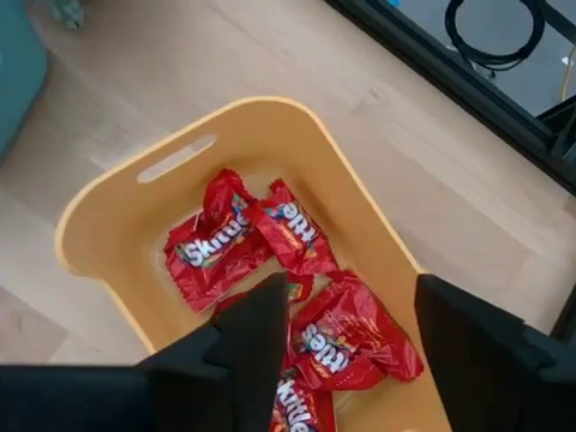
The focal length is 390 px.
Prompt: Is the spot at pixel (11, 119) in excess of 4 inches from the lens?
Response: yes

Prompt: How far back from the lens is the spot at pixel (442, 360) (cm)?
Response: 8.5 centimetres

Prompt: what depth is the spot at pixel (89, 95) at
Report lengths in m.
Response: 0.276 metres

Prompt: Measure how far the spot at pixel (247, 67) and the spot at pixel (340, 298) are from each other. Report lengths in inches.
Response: 7.1 inches

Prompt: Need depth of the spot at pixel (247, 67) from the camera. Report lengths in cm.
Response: 28.9 centimetres

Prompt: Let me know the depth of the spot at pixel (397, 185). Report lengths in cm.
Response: 28.7 centimetres

